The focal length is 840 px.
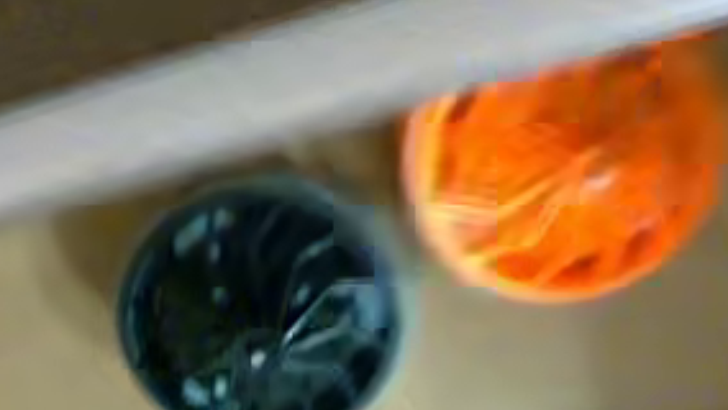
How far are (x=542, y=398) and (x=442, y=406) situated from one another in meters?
0.021

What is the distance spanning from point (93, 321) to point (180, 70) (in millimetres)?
56

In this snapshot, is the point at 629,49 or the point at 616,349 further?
the point at 616,349

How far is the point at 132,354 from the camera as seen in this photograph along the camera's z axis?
145 millimetres

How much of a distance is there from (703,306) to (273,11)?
104mm

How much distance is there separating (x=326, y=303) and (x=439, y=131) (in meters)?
0.035

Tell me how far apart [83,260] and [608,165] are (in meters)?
0.101

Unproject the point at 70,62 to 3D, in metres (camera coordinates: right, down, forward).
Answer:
(-0.057, -0.028, 0.156)

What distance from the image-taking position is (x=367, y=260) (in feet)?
0.478

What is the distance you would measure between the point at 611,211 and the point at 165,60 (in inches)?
3.34

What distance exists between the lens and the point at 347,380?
14.9cm

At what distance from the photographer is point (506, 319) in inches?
6.90

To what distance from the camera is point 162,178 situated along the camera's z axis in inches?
6.37

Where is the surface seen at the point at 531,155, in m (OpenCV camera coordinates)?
(0.026, -0.008, 0.137)

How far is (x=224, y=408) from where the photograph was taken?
14.9 cm

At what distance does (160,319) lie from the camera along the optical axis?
0.471 ft

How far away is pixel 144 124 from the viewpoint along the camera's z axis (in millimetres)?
158

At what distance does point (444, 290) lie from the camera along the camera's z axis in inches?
6.81

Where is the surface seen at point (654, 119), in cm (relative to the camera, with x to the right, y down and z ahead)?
(4.6, -1.4, 13.9)
